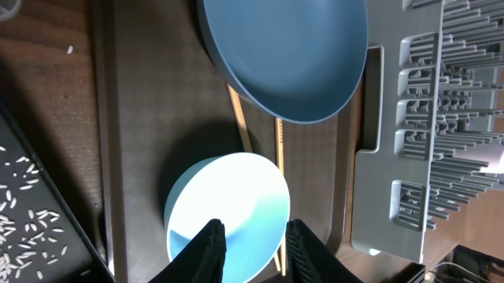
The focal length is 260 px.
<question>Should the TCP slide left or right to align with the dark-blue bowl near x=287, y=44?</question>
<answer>Right</answer>
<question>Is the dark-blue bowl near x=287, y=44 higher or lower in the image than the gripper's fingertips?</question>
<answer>Higher</answer>
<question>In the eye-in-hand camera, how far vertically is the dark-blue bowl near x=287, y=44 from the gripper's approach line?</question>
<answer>Up: 1.8 in</answer>
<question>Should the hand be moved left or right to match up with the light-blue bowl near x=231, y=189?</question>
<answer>Left</answer>
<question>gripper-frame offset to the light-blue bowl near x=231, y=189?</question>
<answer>Left: 0.9 in, down: 3.3 in, forward: 5.5 in</answer>
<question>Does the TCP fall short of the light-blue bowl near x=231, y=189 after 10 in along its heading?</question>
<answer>No</answer>
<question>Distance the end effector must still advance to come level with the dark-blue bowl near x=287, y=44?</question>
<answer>Approximately 9.2 in</answer>
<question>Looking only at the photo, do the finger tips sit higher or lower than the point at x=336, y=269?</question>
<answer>Higher</answer>
